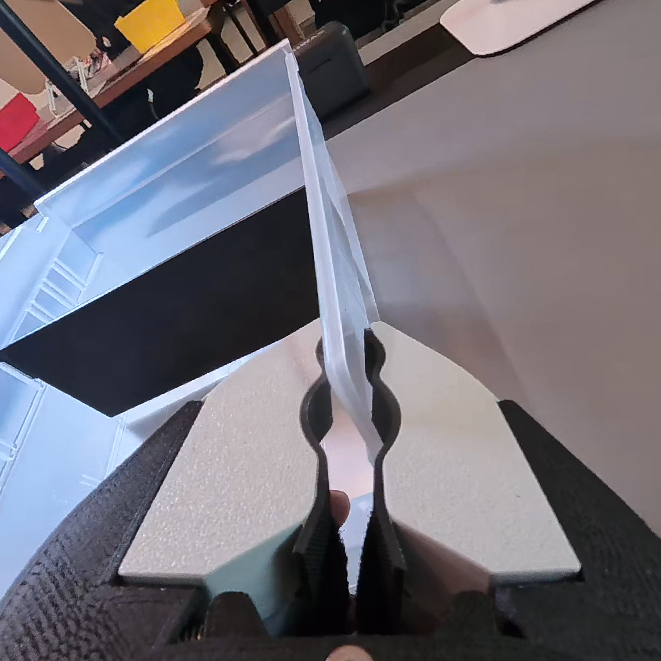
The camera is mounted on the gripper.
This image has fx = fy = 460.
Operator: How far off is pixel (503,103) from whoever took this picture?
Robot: approx. 33.0 centimeters
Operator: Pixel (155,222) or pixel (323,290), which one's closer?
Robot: pixel (323,290)
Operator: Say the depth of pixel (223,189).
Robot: approx. 34.8 centimeters
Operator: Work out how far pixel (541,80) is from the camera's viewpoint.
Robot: approx. 32.4 centimeters
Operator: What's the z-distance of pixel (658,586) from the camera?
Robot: approx. 5.7 centimeters
